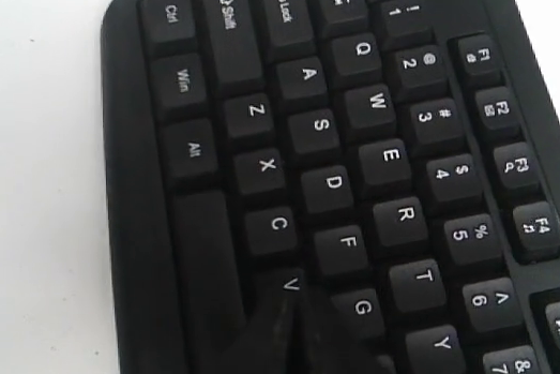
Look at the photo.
<question>Quick check: fingertips to the keyboard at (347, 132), along the approach axis, how far? [millimetres]</question>
<answer>~62 mm</answer>
<question>Determine whether the gripper is lined up with the keyboard to a tolerance of 20 mm.</question>
<answer>No</answer>
